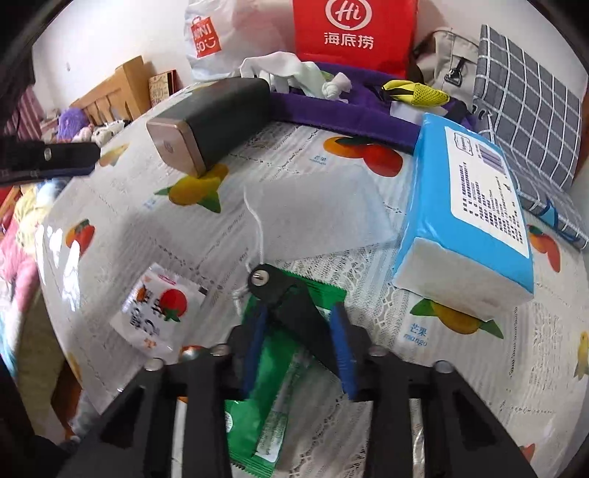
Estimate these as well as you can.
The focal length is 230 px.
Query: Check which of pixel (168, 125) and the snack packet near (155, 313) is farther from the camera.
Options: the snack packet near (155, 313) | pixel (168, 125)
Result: pixel (168, 125)
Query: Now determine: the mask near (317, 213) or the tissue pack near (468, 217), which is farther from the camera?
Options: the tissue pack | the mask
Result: the mask
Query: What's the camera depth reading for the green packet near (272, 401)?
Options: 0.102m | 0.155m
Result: 0.102m
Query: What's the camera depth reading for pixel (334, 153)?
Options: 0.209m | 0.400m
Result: 0.209m
